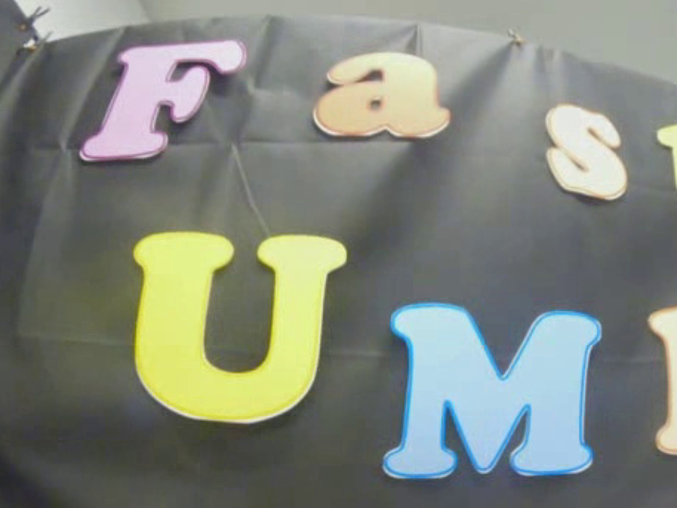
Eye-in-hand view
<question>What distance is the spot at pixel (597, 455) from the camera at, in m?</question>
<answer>About 0.653 m from the camera.</answer>
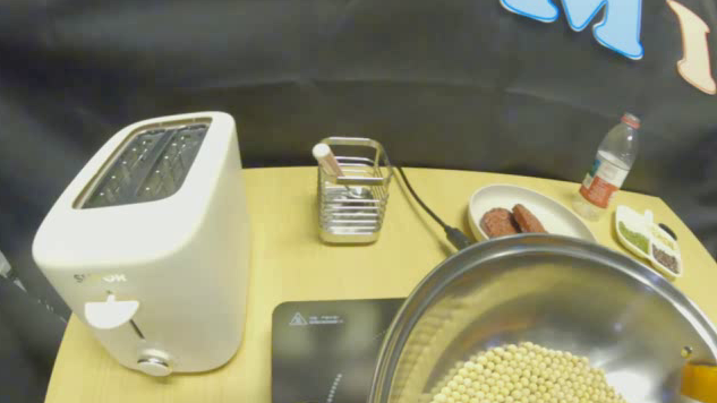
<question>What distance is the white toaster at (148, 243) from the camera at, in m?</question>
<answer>About 0.180 m from the camera.</answer>
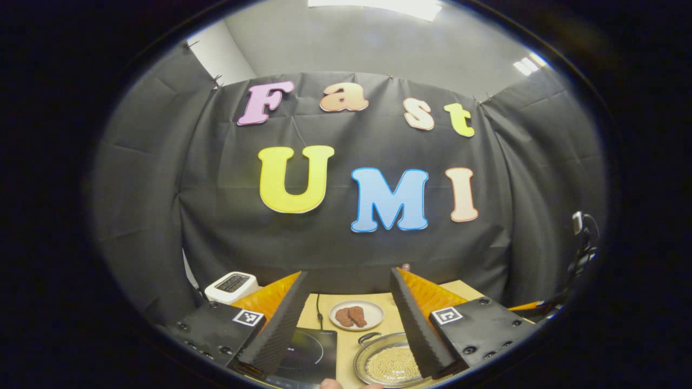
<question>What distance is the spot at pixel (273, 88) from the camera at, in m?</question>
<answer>About 0.718 m from the camera.</answer>
